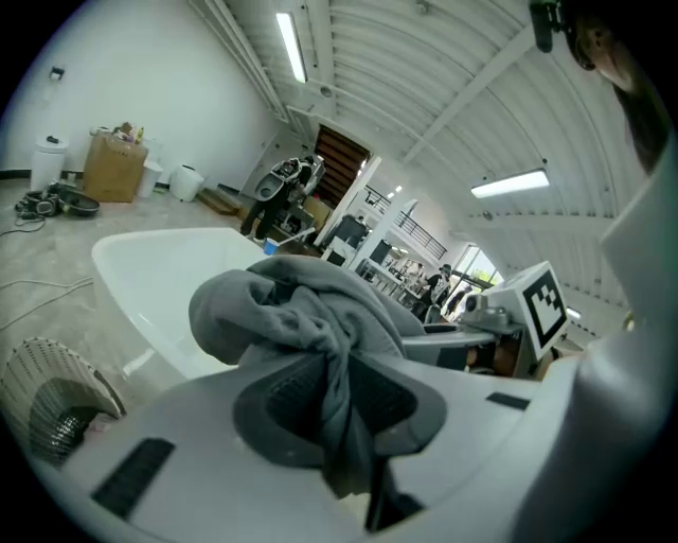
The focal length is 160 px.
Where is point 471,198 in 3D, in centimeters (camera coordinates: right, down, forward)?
(249.5, -133.0, 226.6)

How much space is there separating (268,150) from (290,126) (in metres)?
0.919

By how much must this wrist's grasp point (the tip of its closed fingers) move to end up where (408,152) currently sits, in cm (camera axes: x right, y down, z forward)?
(130.4, -222.5, 226.0)

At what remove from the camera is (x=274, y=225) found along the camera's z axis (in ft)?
8.946

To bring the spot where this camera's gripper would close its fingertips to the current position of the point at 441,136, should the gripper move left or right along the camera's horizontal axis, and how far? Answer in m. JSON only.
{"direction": "right", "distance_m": 1.448}

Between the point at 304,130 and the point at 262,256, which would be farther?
the point at 304,130

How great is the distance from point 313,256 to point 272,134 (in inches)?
142.82

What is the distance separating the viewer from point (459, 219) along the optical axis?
2822mm

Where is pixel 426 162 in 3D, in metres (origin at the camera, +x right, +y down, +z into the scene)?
(1.619, -1.952, 2.325)

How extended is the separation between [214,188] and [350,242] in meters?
3.343

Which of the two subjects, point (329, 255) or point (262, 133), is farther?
point (262, 133)

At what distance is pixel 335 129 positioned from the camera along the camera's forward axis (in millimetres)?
2594

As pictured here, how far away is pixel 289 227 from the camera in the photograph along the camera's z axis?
3.086 meters

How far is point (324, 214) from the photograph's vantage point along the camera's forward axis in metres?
2.931

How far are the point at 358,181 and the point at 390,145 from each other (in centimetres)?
98.1

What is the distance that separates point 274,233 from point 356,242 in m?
1.614

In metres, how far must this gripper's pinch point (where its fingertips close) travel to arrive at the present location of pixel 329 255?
2.515

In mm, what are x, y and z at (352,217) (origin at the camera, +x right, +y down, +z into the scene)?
(317, -1076, 3130)

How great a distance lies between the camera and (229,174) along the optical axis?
119.05 inches

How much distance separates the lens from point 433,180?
2.634 meters

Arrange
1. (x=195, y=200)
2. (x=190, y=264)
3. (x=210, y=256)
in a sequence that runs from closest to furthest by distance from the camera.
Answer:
(x=190, y=264) → (x=210, y=256) → (x=195, y=200)

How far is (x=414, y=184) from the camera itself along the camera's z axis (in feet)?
8.848

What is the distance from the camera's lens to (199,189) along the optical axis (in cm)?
249.5

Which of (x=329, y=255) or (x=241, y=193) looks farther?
(x=241, y=193)

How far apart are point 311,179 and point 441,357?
3.603 meters

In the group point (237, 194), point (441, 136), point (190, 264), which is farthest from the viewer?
point (237, 194)
